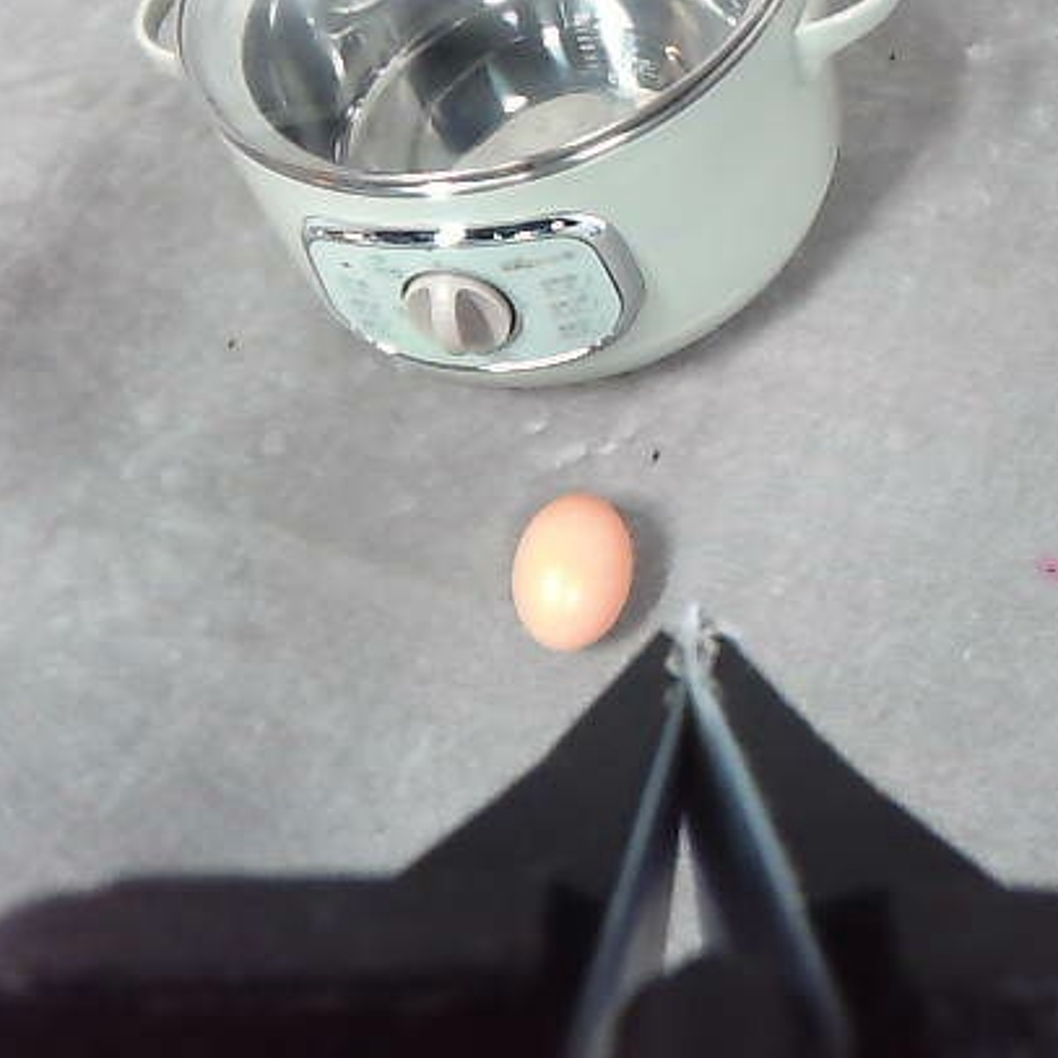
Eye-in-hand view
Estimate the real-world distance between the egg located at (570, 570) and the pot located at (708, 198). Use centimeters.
That's roughly 14.1cm.
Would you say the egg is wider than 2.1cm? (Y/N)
Y
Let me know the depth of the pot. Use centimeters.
41.7cm from the camera.
